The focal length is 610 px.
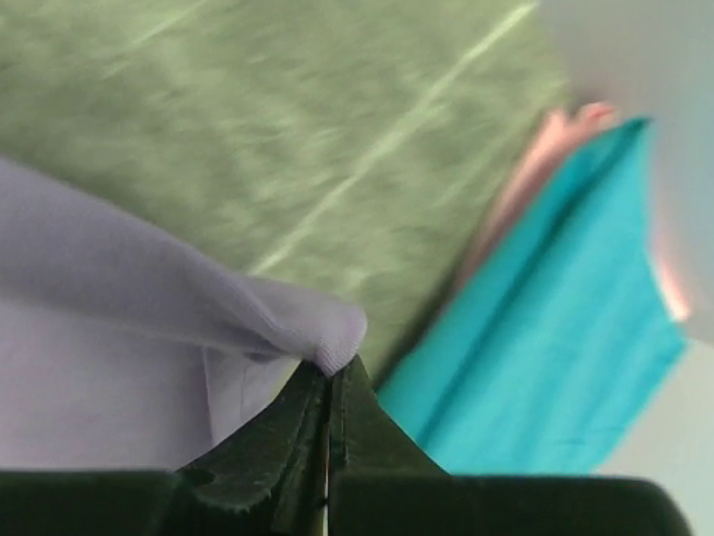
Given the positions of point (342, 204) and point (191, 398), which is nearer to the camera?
point (191, 398)

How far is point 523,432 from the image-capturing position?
0.28 meters

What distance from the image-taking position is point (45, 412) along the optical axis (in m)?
0.16

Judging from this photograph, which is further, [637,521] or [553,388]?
[553,388]

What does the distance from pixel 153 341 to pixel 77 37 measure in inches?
3.19

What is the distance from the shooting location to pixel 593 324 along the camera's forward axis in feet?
0.98

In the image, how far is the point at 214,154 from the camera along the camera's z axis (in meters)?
0.17

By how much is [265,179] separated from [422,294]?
0.10 meters

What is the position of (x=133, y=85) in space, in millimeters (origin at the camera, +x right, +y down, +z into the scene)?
(-56, -45, 151)

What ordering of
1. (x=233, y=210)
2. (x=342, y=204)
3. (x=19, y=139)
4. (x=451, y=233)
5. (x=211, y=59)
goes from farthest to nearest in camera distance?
(x=451, y=233) → (x=342, y=204) → (x=233, y=210) → (x=211, y=59) → (x=19, y=139)

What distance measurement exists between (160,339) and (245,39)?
0.286ft

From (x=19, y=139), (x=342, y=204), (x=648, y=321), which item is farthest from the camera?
(x=648, y=321)

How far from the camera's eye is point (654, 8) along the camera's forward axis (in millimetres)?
218

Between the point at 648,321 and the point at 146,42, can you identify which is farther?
the point at 648,321

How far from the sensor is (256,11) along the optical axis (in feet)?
0.55

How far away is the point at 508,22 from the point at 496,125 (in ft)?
0.13

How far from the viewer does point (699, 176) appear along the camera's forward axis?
29.1cm

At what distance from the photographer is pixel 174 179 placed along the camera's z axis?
0.17 m

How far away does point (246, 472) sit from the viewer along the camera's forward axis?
76 mm

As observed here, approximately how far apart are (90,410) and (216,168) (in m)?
0.08

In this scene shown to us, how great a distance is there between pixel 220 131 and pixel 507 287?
0.14 m

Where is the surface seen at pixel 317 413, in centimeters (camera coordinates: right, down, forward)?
(-0.7, 2.5, 10.2)

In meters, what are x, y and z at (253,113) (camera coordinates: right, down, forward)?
(-0.030, -0.045, 0.176)
